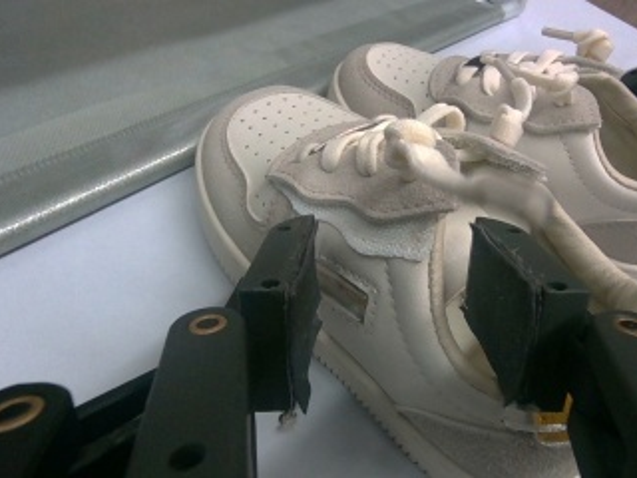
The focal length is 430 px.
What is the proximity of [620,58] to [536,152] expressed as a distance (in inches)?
10.60

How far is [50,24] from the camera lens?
21.6 centimetres

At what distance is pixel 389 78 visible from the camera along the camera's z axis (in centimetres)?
18.5

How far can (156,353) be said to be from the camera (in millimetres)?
133

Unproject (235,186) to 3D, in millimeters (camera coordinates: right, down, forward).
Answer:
(-26, -17, 139)

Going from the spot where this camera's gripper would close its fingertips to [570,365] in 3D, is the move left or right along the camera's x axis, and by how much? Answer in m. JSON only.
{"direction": "right", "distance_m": 0.023}

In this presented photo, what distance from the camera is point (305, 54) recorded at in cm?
23.8

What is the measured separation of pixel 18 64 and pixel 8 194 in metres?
0.076

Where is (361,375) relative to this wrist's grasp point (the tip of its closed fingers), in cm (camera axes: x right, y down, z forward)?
(-0.7, 3.1, 1.1)

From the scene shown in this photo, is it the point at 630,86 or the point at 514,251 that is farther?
the point at 630,86

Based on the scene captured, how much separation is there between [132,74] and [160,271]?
0.107 meters

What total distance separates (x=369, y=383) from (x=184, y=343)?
0.069 metres

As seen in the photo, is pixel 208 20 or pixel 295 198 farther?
pixel 208 20

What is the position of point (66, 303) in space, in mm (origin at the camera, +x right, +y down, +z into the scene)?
(-77, 20, 139)

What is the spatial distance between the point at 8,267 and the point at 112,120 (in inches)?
2.84

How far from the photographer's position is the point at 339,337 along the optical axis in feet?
0.356

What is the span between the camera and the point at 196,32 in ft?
0.766

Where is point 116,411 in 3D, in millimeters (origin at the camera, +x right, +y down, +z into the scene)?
(-30, 25, 66)

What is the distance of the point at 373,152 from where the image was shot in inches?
3.97

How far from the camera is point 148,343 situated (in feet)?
0.443

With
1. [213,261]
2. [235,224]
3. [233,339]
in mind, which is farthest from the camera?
[213,261]

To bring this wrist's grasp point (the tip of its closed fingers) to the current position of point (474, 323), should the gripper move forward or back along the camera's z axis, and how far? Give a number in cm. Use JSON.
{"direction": "back", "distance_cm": 1.9}

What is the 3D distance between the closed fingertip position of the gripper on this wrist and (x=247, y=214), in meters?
0.044

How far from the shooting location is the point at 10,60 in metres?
0.197

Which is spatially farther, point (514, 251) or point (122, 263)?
point (122, 263)

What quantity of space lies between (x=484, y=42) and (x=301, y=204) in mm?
253

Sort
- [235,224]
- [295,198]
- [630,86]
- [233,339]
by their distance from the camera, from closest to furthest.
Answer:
[233,339] → [295,198] → [235,224] → [630,86]
